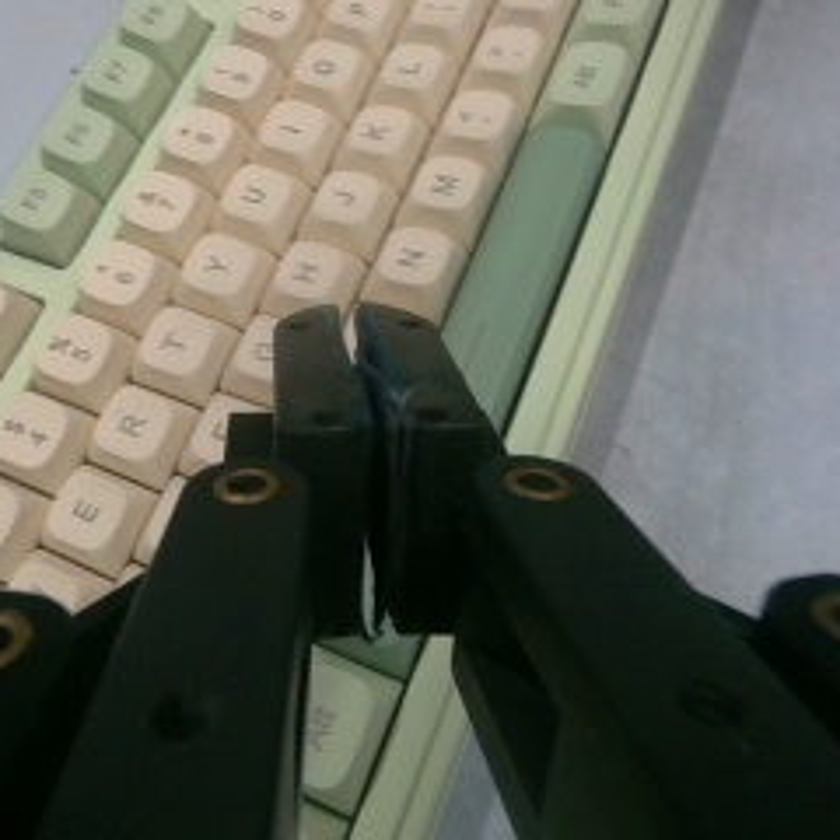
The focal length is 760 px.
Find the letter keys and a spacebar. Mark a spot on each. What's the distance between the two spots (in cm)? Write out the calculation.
Letter keys: at (267, 264), depth ≈ 16.0 cm
Spacebar: at (519, 246), depth ≈ 14.9 cm
Offset in the image plane ≈ 5.0 cm
Depth offset = 16.0 − 14.9 = 1.1 cm
Total distance = √(offset in the image plane² + depth offset²) = √(5.0² + 1.1²) = 5.1 cm
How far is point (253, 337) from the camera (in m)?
0.151
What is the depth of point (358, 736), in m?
0.121
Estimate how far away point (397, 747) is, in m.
0.125
